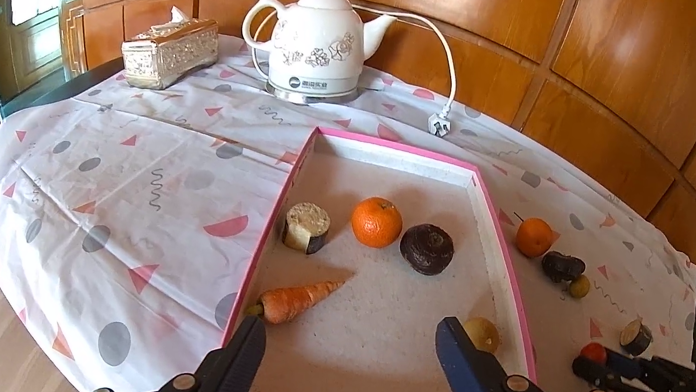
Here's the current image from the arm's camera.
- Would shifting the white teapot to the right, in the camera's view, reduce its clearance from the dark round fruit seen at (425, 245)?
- Yes
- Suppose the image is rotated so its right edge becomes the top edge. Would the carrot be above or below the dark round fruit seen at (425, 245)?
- Below
